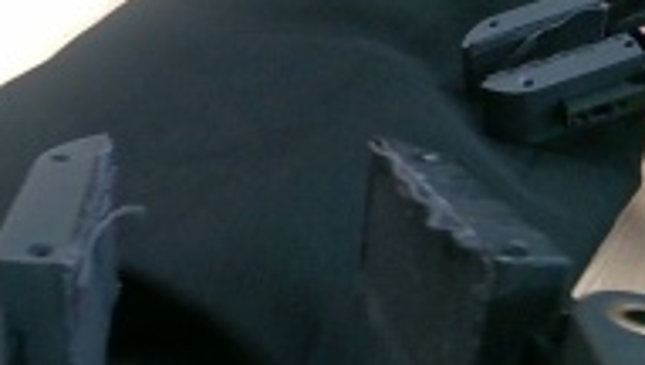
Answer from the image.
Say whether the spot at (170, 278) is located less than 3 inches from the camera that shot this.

no

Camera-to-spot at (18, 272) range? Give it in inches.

3 inches

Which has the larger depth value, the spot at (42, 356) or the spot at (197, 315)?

the spot at (197, 315)

